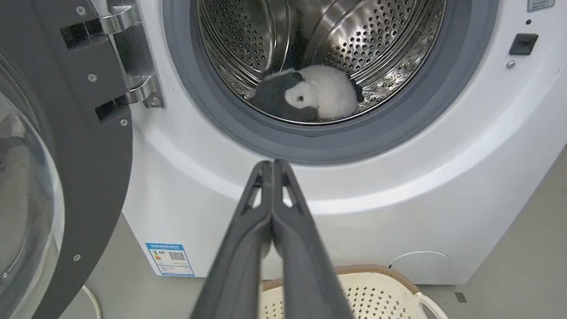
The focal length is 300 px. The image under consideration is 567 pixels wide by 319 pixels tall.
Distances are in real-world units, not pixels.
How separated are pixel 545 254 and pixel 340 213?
54.8cm

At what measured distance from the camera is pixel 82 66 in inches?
9.90

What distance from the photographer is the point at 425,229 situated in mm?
457

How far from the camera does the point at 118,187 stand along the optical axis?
1.073 feet

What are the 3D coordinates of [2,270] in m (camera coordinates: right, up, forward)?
(-0.261, -0.104, 0.259)

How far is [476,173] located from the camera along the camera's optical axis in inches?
15.01

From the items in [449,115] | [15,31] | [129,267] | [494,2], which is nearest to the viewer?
[15,31]

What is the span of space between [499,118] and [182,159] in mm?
405

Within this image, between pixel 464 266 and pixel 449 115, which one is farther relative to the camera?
pixel 464 266

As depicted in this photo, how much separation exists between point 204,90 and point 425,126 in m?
0.27

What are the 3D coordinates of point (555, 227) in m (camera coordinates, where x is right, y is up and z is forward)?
(0.649, -0.164, 0.691)

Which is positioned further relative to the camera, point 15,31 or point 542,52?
point 542,52

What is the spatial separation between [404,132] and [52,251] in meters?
0.38

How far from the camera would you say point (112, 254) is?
652mm

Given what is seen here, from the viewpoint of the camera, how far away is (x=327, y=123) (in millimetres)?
466

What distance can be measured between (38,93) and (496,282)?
795mm

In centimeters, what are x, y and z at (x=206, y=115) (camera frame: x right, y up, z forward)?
(-9.8, 5.5, 36.6)

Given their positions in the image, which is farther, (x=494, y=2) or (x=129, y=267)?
(x=129, y=267)

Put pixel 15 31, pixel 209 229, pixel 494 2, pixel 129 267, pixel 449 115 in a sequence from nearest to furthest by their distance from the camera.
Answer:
pixel 15 31, pixel 494 2, pixel 449 115, pixel 209 229, pixel 129 267

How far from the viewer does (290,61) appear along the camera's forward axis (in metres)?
0.68

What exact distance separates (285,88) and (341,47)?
24.7 centimetres

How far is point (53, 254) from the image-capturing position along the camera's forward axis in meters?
0.22

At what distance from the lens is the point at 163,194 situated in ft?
1.42
